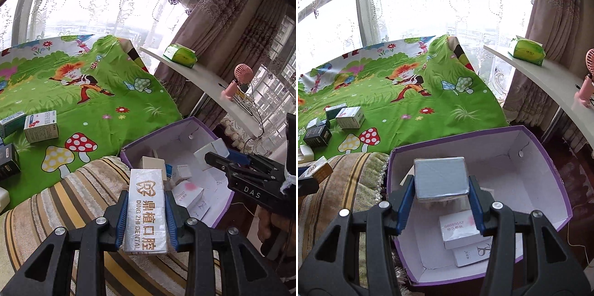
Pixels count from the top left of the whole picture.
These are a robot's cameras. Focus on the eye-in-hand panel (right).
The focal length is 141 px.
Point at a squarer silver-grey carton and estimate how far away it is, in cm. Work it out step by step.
Position in the image: (441, 179)
Opposite edges: (414, 180), (468, 178)
Apparent size = √((468 - 414)² + (180 - 178)²) = 54 px
Actual size ≈ 4.3 cm
Depth = focal length × actual size / apparent size = 141 × 4.3 / 54 = 11.2 cm
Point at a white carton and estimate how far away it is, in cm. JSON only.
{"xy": [350, 118], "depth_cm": 27.7}
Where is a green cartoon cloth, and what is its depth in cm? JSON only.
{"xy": [398, 114], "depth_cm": 33.2}
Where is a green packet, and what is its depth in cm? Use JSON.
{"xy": [527, 51], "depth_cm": 36.8}
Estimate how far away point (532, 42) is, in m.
0.350
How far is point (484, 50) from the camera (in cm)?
60.9
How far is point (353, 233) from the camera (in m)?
0.056
